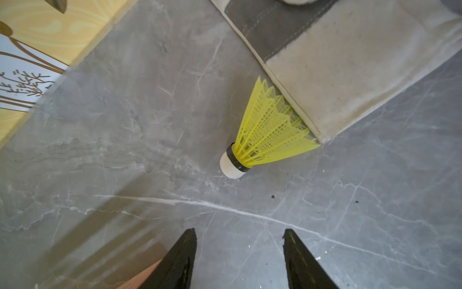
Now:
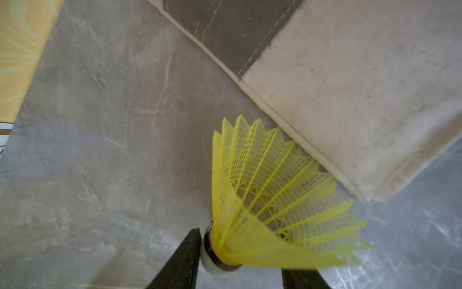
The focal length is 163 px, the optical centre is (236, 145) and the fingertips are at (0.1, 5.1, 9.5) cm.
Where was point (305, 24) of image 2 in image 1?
[306, 40]
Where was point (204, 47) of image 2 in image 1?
[246, 40]
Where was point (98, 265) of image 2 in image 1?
[126, 179]
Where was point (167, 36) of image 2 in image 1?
[221, 29]
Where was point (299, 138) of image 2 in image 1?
[292, 101]
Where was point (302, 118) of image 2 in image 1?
[296, 90]
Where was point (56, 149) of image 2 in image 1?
[112, 89]
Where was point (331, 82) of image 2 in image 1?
[315, 74]
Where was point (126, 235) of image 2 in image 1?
[157, 157]
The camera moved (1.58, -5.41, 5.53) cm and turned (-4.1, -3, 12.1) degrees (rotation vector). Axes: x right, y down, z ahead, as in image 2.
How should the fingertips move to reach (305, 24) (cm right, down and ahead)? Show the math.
In image 1: (306, 40)
Lens distortion: small, but non-square pixels can throw off triangulation
Estimated depth ≈ 8.2 cm
Right of the camera ≈ 3.5 cm
Down from the camera ≈ -5.7 cm
From the fingertips = (right, down, depth) - fingertips = (3.5, -5.7, 8.2) - (0.1, 5.1, 9.5) = (3.4, -10.8, -1.3) cm
Would the fingertips close on that exact spot? no
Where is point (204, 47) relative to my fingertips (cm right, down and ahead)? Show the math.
In image 1: (246, 40)
Lens distortion: small, but non-square pixels can throw off triangulation
Estimated depth ≈ 10.3 cm
Right of the camera ≈ -2.0 cm
Down from the camera ≈ -5.8 cm
From the fingertips = (right, down, depth) - fingertips = (-2.0, -5.8, 10.3) - (0.1, 5.1, 9.5) = (-2.1, -10.9, 0.8) cm
Would the fingertips close on that exact spot? no
